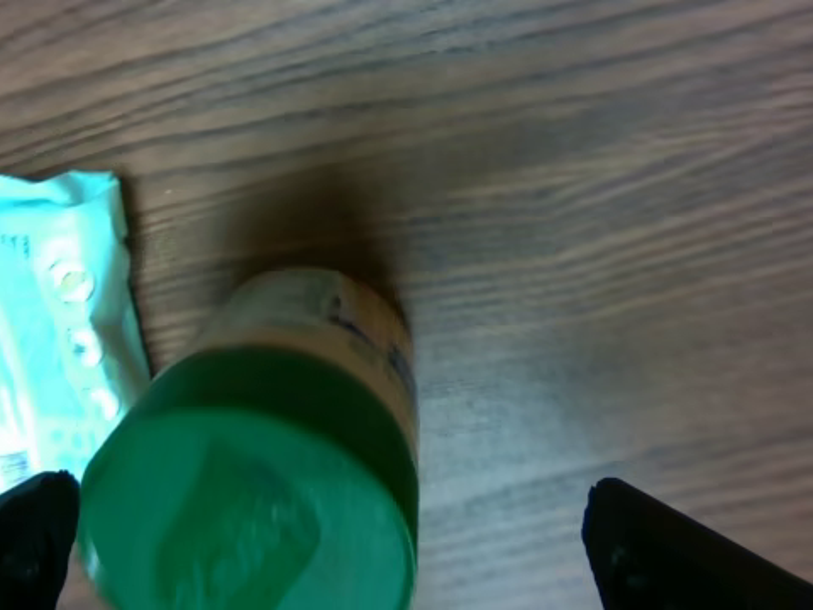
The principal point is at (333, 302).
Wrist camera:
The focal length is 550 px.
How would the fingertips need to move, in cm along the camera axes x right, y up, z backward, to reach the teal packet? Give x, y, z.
(-9.0, 4.9, -5.6)
